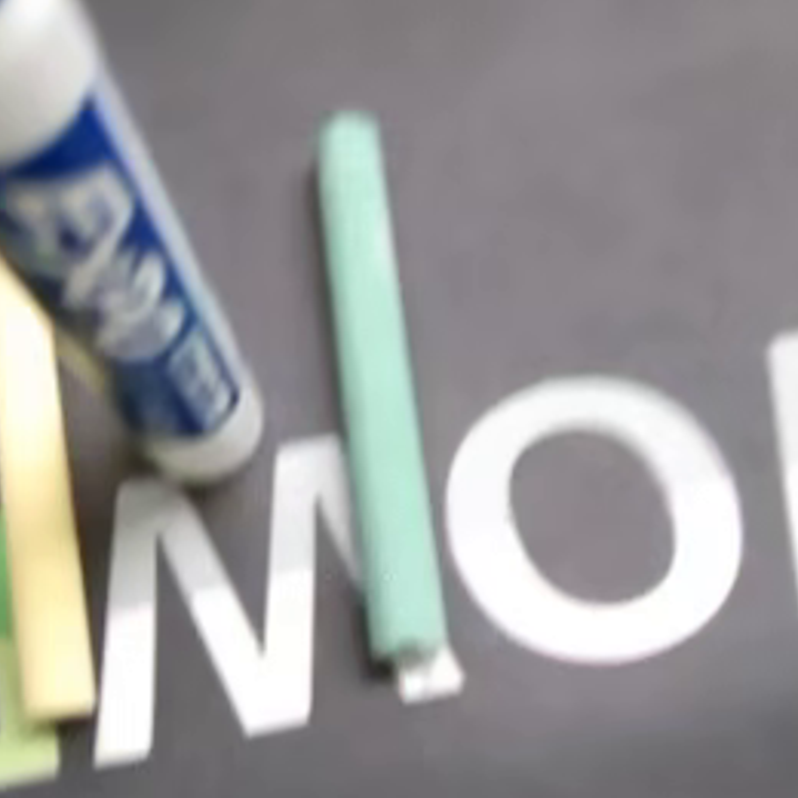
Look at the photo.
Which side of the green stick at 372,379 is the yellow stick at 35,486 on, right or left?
left
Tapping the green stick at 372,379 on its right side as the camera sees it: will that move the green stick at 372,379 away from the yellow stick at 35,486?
no
